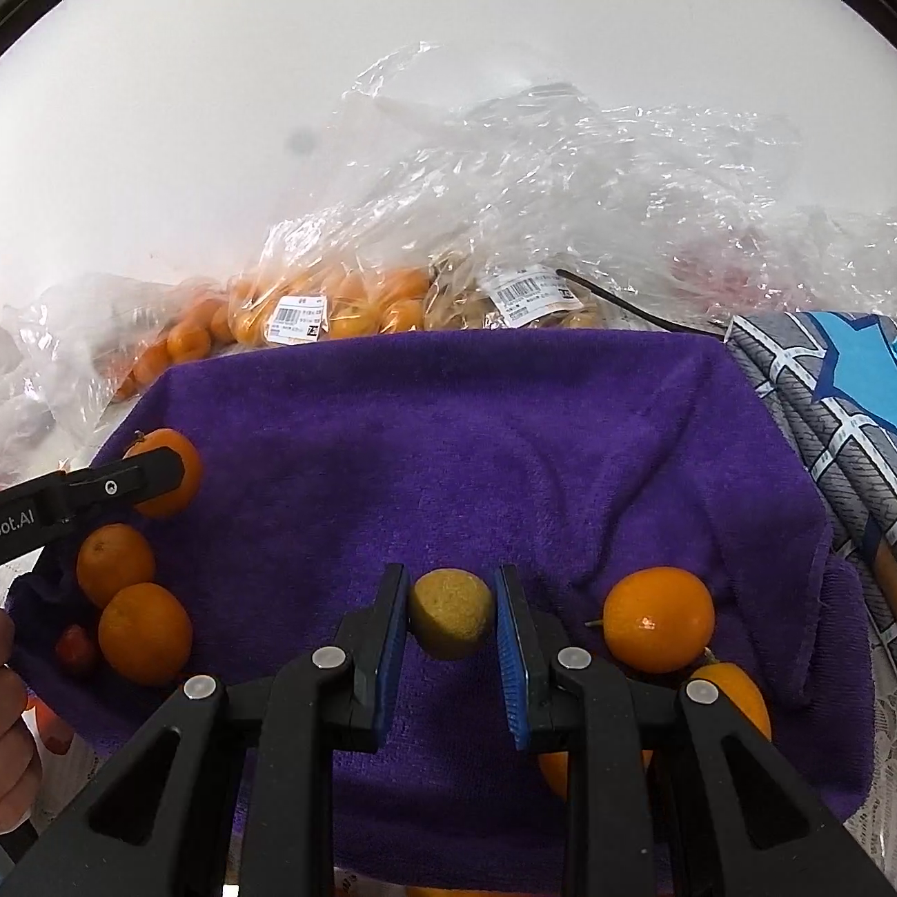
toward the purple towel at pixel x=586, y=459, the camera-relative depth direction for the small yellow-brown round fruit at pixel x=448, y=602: farther
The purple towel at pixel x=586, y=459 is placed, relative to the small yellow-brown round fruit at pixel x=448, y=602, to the right in this shot.
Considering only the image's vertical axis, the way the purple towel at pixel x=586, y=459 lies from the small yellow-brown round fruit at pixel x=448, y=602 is up.
